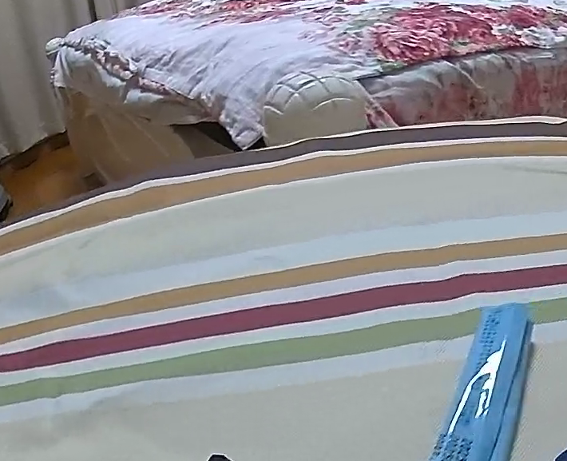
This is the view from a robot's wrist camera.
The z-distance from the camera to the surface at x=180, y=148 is 711 millimetres.
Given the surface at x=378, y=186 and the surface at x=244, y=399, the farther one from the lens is the surface at x=378, y=186.
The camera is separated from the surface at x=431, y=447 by 127 millimetres.
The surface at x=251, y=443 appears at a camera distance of 141 millimetres.
